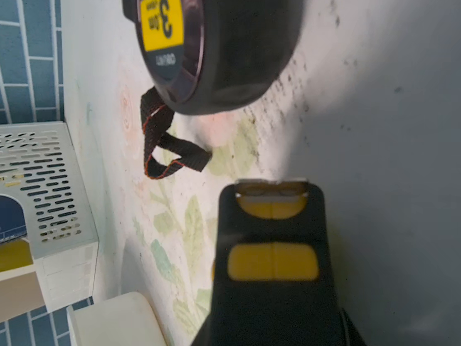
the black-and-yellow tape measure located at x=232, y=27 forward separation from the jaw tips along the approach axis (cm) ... 1.8
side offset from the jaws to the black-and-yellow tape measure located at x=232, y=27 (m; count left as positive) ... 0.010
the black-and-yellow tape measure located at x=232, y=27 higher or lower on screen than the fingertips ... higher
